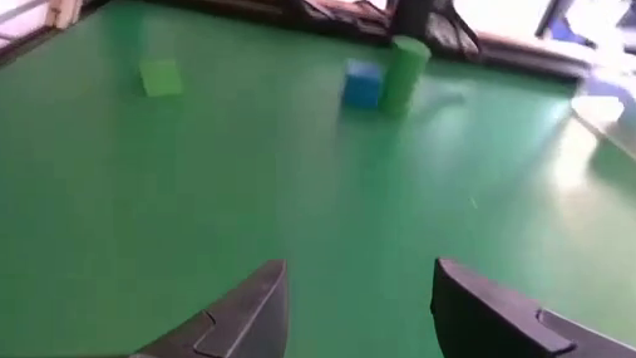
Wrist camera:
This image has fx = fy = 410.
Operator: Once the photo is flipped top to bottom, which side of the frame holds the green block seen at (163, 75), left or right?
Robot: left
Operator: After the green block seen at (163, 75) and the green cylinder seen at (404, 73) trade places, the green cylinder seen at (404, 73) ends up on which side of where it started in the image, right or left?
Robot: left
